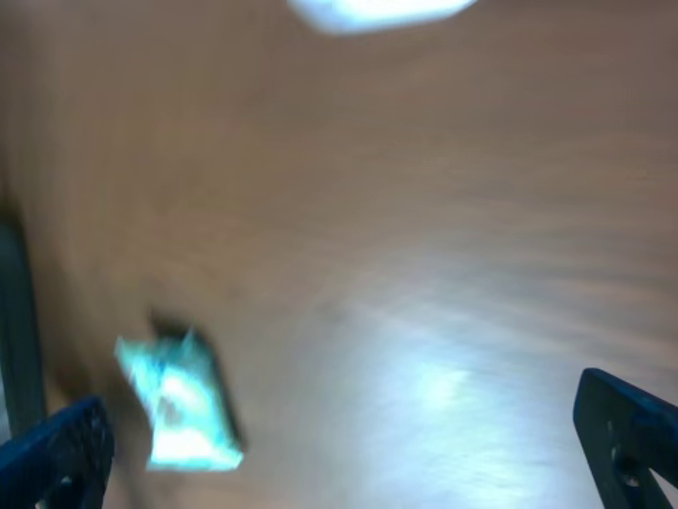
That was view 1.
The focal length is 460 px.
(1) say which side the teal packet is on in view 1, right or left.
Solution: left
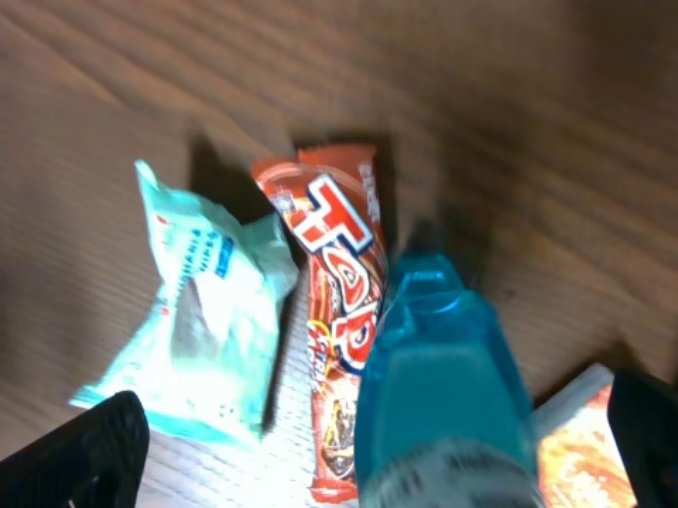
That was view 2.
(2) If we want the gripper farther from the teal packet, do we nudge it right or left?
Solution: right
